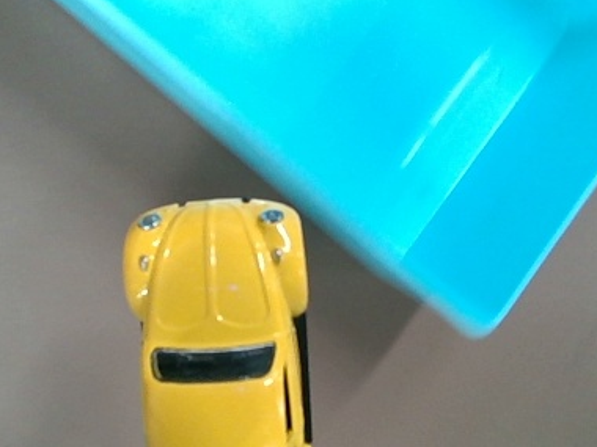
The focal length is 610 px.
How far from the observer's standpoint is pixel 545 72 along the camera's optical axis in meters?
0.439

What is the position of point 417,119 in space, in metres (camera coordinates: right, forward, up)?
(0.078, 0.413, 0.068)

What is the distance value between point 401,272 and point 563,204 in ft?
0.330

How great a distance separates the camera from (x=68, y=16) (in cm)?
32.6

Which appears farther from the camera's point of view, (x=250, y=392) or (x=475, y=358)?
(x=475, y=358)

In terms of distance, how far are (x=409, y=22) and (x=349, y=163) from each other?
0.319ft

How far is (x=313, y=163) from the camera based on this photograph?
38.9 centimetres

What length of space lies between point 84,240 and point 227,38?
5.62 inches

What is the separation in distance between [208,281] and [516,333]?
38.2 centimetres

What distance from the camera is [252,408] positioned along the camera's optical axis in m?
0.138

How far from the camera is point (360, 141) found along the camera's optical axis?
39.9 cm

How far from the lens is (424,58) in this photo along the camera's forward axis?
1.345 feet

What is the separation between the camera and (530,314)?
0.473m

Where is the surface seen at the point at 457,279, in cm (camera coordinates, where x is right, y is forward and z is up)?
(9.6, 37.1, -3.5)

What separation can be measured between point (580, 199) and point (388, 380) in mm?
179

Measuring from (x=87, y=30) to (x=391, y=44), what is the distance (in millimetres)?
186

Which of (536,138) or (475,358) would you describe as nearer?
(536,138)

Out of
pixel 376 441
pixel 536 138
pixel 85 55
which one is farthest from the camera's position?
pixel 376 441

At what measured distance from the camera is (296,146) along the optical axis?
1.258ft

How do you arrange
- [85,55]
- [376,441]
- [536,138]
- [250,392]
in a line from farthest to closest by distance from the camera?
[376,441] → [536,138] → [85,55] → [250,392]

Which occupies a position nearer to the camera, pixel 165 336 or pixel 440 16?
pixel 165 336

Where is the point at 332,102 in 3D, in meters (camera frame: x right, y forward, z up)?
(0.021, 0.389, 0.075)

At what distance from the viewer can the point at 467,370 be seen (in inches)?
18.01
